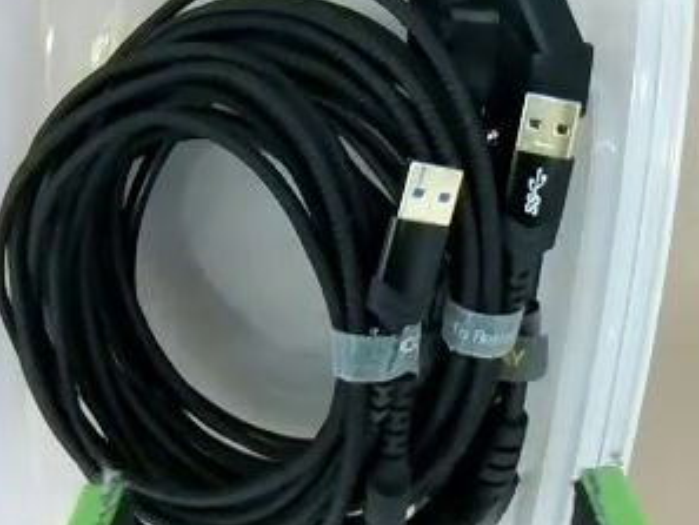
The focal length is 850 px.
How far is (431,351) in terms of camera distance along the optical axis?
21.3cm

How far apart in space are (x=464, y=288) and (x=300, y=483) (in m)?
0.069

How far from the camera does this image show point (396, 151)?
0.203 metres

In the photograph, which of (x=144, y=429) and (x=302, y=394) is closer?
(x=144, y=429)

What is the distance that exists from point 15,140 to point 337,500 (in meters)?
0.165

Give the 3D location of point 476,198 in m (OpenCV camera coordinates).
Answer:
(0.029, -0.014, 0.191)

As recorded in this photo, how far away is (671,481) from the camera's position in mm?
280

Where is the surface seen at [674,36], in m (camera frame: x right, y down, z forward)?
(0.060, -0.042, 0.146)

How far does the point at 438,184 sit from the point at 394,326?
0.108ft

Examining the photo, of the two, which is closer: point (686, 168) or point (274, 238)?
point (686, 168)

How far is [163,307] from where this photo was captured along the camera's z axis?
29.2cm

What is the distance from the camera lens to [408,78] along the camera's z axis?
19.5cm

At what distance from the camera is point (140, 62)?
22.2 centimetres

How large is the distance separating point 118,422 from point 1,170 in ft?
0.313

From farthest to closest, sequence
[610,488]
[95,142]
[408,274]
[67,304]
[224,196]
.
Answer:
1. [224,196]
2. [67,304]
3. [95,142]
4. [408,274]
5. [610,488]

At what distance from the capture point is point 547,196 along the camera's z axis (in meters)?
0.188

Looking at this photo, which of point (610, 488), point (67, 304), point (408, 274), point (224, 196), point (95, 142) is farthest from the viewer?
point (224, 196)

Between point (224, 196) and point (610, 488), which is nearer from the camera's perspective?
point (610, 488)

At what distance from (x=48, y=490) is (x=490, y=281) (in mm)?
212

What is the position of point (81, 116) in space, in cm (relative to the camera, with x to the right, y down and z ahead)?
(-7.5, -4.1, 23.0)

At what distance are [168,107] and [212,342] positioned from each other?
9.9 centimetres

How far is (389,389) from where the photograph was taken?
19.7 centimetres

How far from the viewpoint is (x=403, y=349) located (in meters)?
0.195
